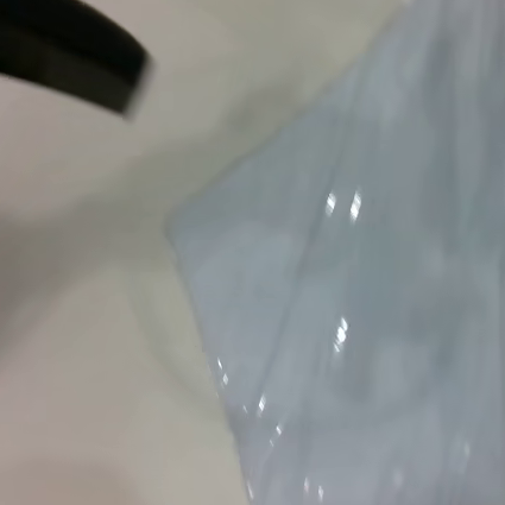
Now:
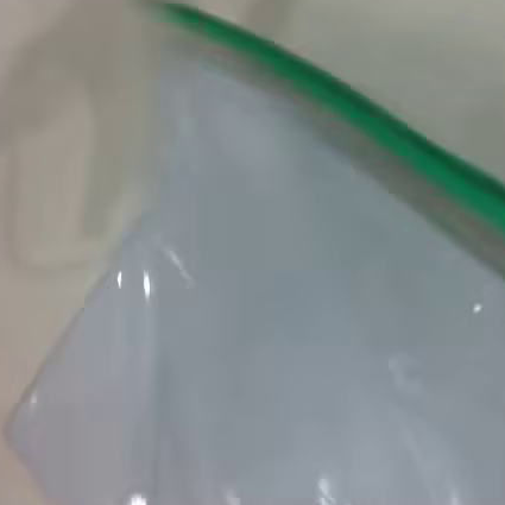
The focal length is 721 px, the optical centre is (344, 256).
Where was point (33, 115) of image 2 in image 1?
[179, 148]
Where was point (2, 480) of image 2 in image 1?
out of view
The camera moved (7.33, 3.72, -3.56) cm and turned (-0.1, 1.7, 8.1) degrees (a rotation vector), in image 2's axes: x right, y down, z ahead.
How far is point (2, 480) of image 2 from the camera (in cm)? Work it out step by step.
Match in image 1: out of view, so can't triangulate
Depth ≈ 35.3 cm
